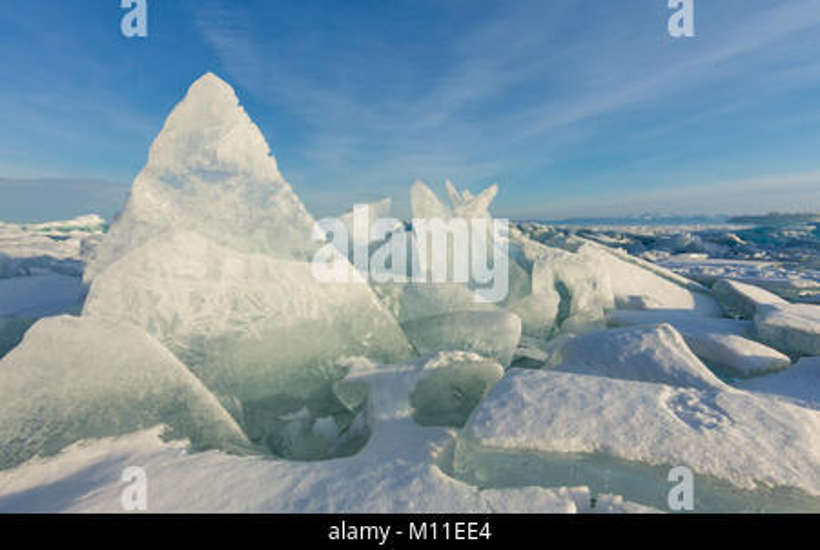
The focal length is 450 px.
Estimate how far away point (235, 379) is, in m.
1.66
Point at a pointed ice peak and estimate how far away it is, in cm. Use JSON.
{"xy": [210, 135], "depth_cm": 186.6}
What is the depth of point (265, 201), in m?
1.89
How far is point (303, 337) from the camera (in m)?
1.76
